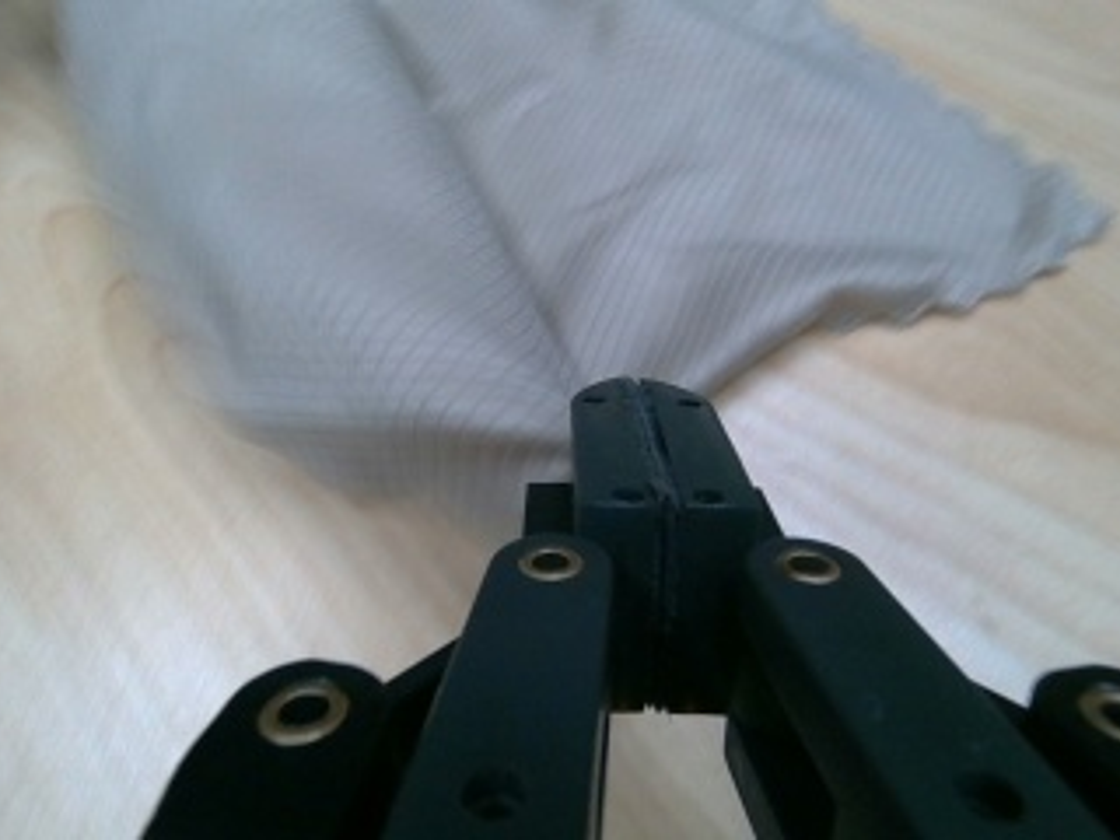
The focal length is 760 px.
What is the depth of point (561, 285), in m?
0.167
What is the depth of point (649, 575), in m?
0.080
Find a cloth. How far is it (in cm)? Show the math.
Location: (477, 204)
Endpoints: (141, 264), (1058, 264)
Span in pixels = 1058 − 141 = 917 px
Physical span ≈ 20.1 cm
Depth = focal length × physical span / span in pixels = 760 × 20.1 / 917 = 16.7 cm
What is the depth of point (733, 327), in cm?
16.2
